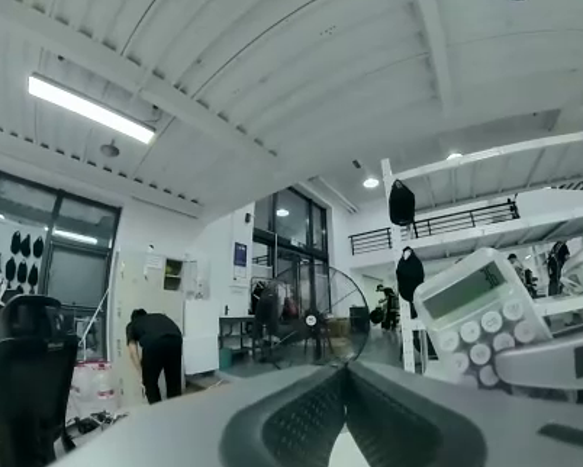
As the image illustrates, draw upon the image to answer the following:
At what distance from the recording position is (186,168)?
9.405 ft

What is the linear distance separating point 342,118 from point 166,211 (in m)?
2.919

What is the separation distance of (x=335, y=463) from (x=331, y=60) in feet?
7.189

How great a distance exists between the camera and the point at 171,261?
2.945 m

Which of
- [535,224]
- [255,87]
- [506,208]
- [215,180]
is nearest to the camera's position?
[535,224]

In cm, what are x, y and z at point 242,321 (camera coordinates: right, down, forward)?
(-88.4, 149.4, 366.7)

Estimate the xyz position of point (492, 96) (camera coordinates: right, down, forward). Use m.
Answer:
(1.684, -1.322, 1.296)

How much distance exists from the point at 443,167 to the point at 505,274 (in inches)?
46.21

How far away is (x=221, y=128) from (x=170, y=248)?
208.1 centimetres

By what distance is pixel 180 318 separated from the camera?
2788mm

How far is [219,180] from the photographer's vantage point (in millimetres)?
3136

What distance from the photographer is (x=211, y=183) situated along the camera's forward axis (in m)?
3.212

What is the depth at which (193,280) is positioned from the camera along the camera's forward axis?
116.40 inches

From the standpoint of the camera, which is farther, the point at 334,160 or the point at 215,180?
the point at 215,180

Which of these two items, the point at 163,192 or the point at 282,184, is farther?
the point at 163,192

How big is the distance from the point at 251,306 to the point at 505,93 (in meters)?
4.769

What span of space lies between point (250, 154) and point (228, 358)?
2.812 meters

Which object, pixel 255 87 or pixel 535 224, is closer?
pixel 535 224

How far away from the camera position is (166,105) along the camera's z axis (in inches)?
66.04

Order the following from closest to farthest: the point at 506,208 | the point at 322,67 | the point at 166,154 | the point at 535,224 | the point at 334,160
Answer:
the point at 535,224 → the point at 322,67 → the point at 334,160 → the point at 166,154 → the point at 506,208

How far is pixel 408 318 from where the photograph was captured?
91.2 cm

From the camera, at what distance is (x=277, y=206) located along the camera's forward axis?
19.529 ft

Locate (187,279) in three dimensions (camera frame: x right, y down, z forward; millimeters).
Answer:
(-1451, 600, 2974)
